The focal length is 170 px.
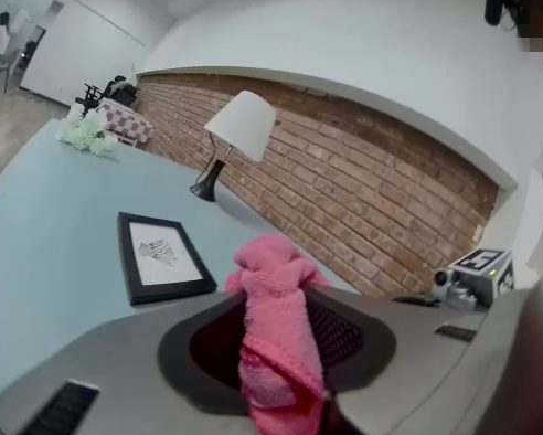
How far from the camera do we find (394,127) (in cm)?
55.0

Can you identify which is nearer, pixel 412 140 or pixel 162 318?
pixel 162 318

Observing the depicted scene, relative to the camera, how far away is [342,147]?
2.108 ft

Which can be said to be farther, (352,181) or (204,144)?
(204,144)

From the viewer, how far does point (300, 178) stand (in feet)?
2.326

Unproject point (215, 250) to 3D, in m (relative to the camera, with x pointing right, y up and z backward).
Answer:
(-0.109, -0.065, -0.315)

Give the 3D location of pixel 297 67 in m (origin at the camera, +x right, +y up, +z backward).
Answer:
(0.127, 0.684, -0.594)

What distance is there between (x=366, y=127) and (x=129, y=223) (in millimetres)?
834

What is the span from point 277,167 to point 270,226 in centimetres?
28.5

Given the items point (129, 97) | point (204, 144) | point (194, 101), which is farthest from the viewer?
point (129, 97)

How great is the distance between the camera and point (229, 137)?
16.06 inches

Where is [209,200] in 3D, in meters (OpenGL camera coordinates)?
(-0.205, 0.055, -0.525)

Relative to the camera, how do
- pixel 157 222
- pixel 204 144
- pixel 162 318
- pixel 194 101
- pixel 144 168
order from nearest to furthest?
pixel 162 318, pixel 157 222, pixel 144 168, pixel 204 144, pixel 194 101

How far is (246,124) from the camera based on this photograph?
1.381 feet

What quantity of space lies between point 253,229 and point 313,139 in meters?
0.488

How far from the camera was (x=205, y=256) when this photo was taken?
10.91 inches

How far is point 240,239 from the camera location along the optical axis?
422mm

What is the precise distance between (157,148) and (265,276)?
5.446ft

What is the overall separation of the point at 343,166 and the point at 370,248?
0.342 meters

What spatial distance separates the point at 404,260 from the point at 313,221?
378mm

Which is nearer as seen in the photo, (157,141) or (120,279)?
(120,279)

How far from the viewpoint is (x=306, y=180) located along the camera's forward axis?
2.291ft

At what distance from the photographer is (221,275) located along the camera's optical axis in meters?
0.260
